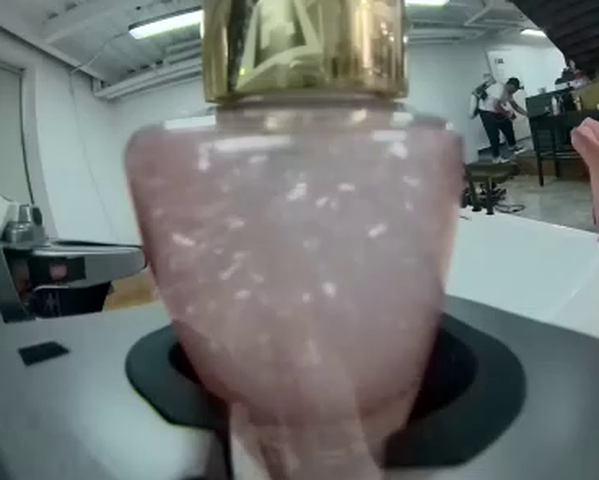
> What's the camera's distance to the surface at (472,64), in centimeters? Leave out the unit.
314.1
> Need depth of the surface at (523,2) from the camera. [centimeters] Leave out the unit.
154.4
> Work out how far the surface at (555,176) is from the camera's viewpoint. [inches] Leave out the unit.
85.5
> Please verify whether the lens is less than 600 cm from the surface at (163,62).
yep
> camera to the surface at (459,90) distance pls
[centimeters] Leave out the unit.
330.1
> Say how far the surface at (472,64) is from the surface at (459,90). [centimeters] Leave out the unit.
71.9
